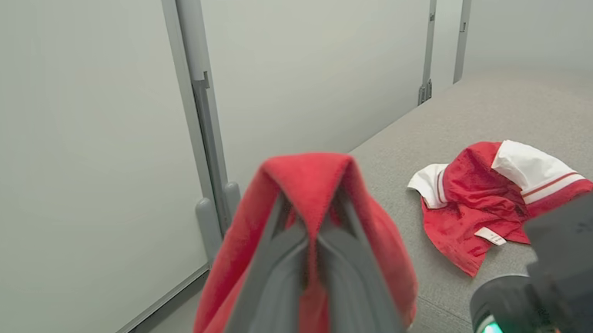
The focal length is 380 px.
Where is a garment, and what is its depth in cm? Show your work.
Position in the image: (504, 183)
Opposite edges: (428, 234), (554, 158)
Size in the image = sqrt((554 - 428)^2 + (234 - 158)^2) = 147 px
Real size ≈ 18.2 cm
Depth = focal length * real size / size in the image = 380 * 18.2 / 147 = 47.0 cm
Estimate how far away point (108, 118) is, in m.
0.601
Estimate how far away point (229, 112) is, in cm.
80.6
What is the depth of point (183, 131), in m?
0.725
